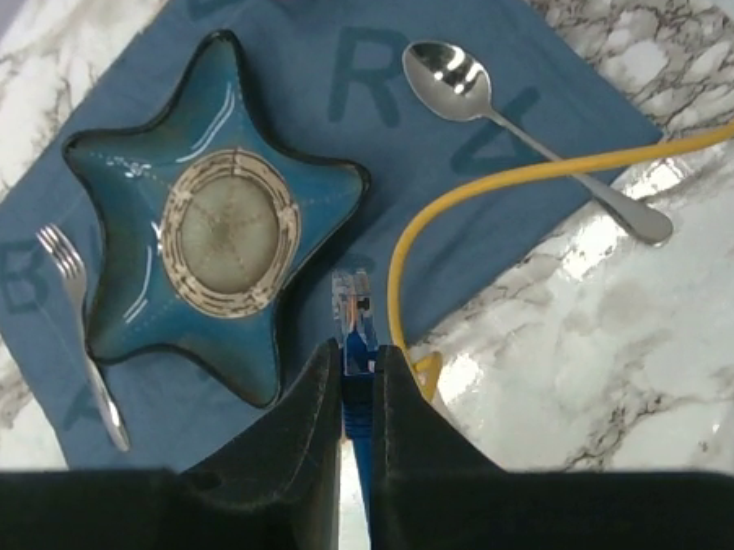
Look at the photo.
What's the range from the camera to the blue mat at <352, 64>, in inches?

14.8 inches, roughly.

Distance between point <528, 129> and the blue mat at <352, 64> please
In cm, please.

Best guess: 11.2 centimetres.

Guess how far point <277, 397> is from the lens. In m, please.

Approximately 0.356 metres.

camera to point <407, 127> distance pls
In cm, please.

Approximately 36.3 centimetres.

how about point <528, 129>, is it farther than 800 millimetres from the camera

No.

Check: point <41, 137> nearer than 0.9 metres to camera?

Yes.

